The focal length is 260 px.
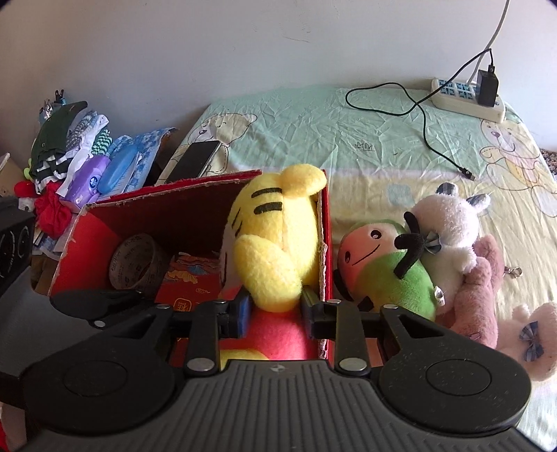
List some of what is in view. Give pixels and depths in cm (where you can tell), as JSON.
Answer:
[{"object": "dark phone", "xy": [194, 161], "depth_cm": 45.6}, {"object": "white power strip", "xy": [468, 99], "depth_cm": 37.1}, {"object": "green bedsheet", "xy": [313, 117], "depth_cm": 47.5}, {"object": "black charger", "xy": [486, 87]}]

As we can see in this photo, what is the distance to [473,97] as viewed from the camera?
37.1cm

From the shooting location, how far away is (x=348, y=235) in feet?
0.797

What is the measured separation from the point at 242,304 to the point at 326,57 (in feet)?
1.819

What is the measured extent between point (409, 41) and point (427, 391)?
59.4 centimetres

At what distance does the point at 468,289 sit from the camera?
0.161 meters

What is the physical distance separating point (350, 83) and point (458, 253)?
483mm

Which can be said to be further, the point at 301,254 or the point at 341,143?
the point at 341,143

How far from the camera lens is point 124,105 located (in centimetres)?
66.3

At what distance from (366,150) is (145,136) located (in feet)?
1.915

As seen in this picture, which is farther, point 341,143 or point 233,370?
point 341,143

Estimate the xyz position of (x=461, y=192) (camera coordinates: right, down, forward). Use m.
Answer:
(0.261, -0.047, 0.304)

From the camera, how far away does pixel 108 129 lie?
756 mm

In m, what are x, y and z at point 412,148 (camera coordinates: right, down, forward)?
(0.218, -0.126, 0.372)

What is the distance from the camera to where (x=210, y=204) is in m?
0.244

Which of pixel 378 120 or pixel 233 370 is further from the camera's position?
pixel 378 120

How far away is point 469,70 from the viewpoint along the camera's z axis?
38.2 centimetres

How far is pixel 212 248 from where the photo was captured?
300 mm
